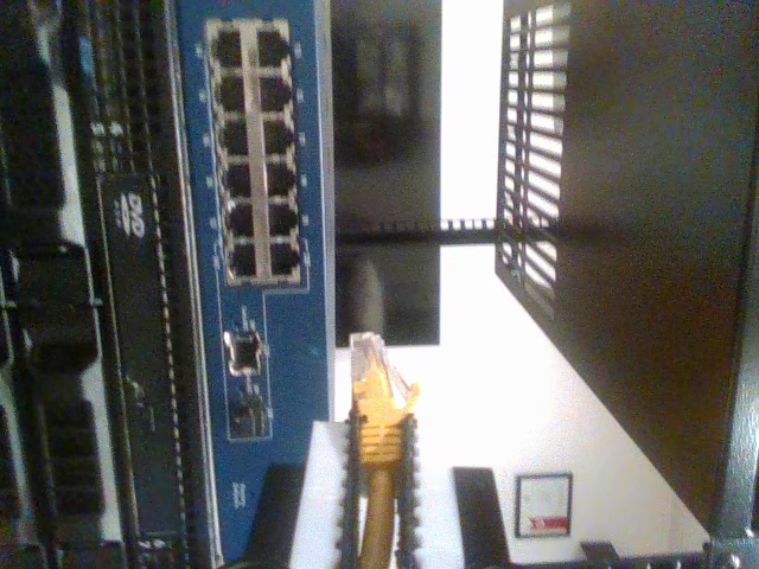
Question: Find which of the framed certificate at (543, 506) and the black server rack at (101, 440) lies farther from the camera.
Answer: the framed certificate

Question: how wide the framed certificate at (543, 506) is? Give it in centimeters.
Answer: 25.2 cm

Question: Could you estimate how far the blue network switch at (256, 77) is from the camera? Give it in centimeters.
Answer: 23.4 cm

